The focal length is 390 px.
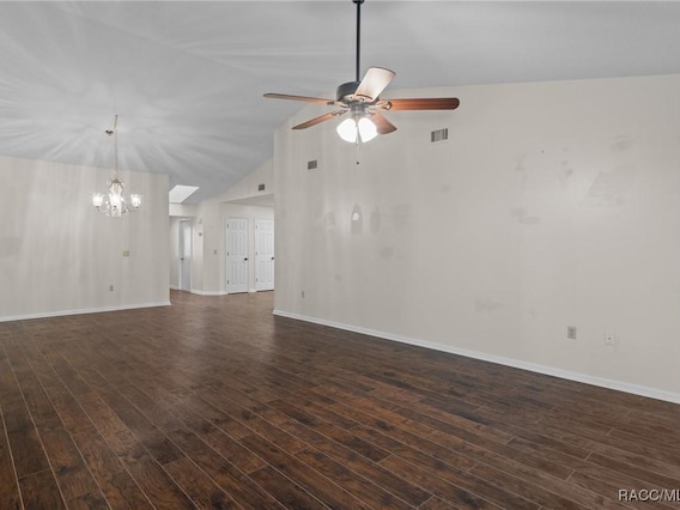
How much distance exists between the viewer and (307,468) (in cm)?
225

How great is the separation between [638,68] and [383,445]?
12.1ft

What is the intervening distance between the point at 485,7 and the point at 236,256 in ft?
29.0

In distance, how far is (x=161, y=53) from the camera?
3910 mm

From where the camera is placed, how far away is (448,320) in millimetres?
4804

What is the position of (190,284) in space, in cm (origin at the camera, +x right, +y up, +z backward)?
(-427, -84, -1091)

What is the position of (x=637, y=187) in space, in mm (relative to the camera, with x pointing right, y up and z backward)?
(2636, 600, -3553)

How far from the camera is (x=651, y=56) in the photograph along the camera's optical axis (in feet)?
10.3

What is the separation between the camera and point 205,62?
429cm

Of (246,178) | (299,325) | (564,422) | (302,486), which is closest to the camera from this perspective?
(302,486)

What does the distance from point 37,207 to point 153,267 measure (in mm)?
2351

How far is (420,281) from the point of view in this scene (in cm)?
507

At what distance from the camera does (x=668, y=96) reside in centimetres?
342

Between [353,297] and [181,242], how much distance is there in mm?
7378

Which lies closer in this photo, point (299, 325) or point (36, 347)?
point (36, 347)

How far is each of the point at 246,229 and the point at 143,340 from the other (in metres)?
5.82

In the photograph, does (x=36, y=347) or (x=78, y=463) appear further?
(x=36, y=347)

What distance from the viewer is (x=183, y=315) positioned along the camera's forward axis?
719cm

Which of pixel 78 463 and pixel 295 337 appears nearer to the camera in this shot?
pixel 78 463

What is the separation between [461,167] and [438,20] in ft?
6.28

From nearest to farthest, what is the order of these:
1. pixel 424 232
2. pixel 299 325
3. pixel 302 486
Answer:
1. pixel 302 486
2. pixel 424 232
3. pixel 299 325

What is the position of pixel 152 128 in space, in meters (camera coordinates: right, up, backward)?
(-2.94, 1.98, -5.95)

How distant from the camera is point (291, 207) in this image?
690 cm
